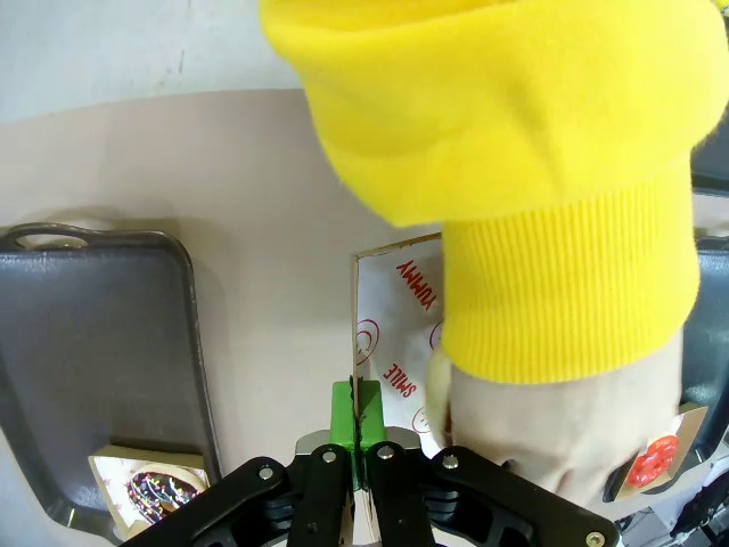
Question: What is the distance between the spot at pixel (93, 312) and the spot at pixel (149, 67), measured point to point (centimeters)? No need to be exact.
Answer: ~99 centimeters

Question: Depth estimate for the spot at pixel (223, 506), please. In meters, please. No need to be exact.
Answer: ~0.08 meters

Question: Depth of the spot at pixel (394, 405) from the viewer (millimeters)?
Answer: ~157 millimeters

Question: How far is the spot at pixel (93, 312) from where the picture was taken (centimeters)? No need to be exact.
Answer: ~31 centimeters

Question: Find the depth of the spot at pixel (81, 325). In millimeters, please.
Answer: ~316 millimeters

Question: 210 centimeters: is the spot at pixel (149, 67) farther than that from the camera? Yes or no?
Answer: No

